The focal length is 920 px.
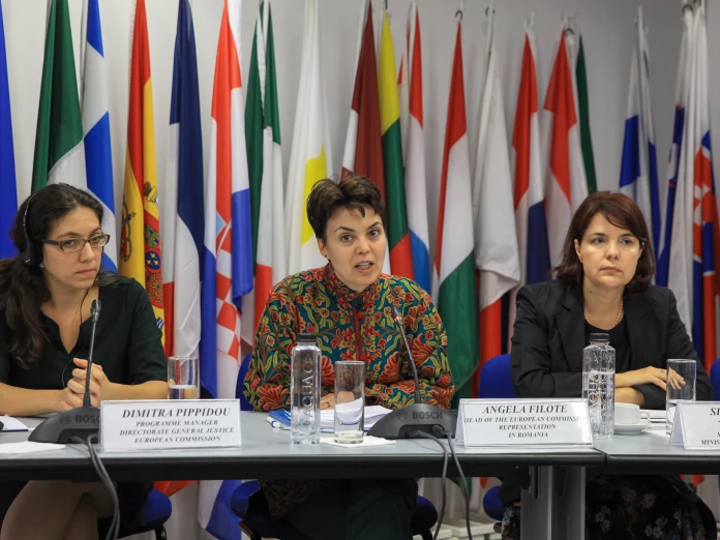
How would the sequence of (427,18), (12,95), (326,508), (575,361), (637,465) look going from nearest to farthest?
(637,465), (326,508), (575,361), (12,95), (427,18)

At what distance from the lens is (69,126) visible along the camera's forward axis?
3.45m

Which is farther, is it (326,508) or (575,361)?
(575,361)

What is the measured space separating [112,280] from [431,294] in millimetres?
1817

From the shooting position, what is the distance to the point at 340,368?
6.25 feet

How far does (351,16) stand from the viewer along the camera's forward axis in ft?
13.7

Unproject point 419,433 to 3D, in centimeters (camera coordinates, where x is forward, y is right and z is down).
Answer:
(194, 13, 35)

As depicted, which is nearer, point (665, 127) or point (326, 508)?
point (326, 508)

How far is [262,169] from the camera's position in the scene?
3.88m

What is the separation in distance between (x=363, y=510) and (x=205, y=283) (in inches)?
71.6

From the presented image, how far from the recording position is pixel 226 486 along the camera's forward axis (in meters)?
3.62

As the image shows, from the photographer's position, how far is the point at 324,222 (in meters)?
2.60

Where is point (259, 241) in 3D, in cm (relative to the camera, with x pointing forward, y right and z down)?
(381, -42, -12)

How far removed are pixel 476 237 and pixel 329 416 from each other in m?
2.19

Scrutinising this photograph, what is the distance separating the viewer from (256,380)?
8.31 ft

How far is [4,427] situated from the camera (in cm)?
199

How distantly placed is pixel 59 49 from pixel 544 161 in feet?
7.34

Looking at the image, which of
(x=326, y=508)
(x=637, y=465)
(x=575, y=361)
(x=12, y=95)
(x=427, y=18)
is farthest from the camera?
(x=427, y=18)

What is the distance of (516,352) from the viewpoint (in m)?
2.72

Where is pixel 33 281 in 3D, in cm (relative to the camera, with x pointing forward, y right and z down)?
(257, -91, 3)

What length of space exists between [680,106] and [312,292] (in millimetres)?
2594

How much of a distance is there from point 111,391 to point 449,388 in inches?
35.6

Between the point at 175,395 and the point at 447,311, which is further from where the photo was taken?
the point at 447,311
